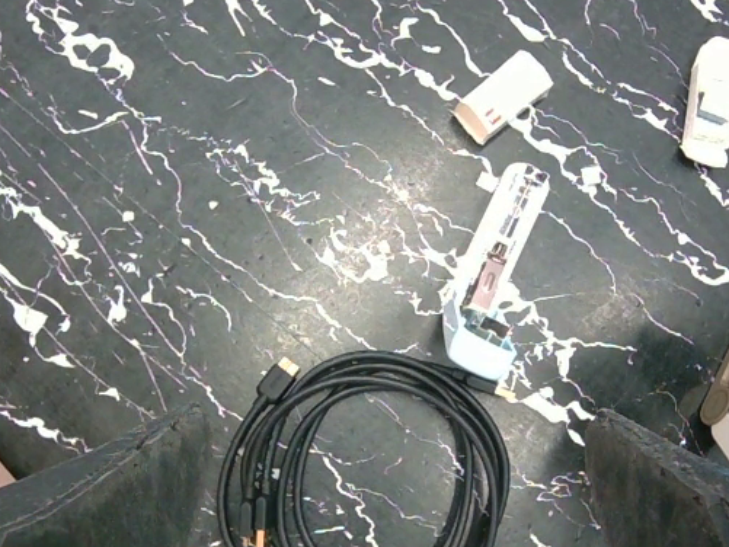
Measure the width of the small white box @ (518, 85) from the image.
2.8 cm
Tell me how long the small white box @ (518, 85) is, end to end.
6.0 cm
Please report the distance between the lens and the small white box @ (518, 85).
37.9 cm
